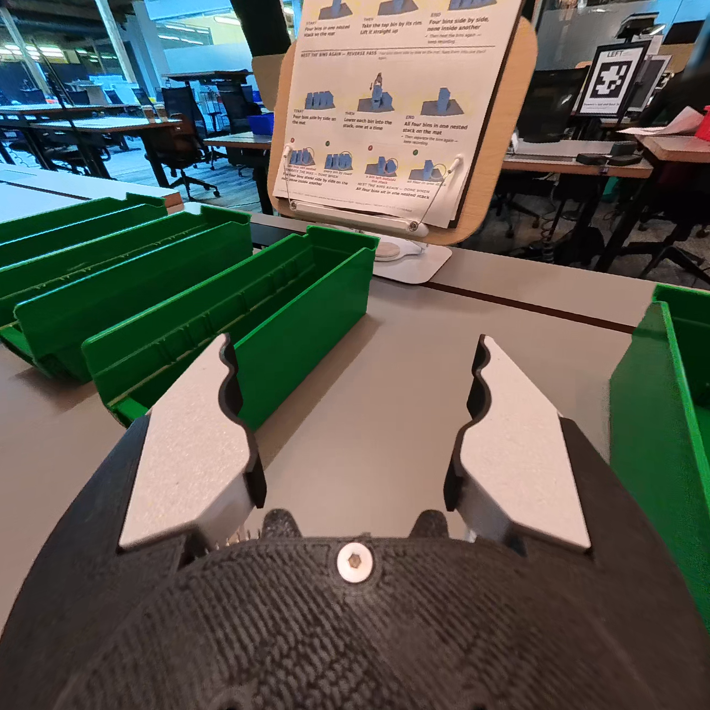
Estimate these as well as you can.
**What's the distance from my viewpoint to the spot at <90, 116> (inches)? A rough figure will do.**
137 inches

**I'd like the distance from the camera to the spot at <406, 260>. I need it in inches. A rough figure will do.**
21 inches

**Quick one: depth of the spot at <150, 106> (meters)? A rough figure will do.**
2.72 meters

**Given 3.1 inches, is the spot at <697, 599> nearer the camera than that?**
no

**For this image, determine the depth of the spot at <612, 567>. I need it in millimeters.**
53 millimeters

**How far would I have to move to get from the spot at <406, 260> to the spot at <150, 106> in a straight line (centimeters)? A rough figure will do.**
361 centimeters

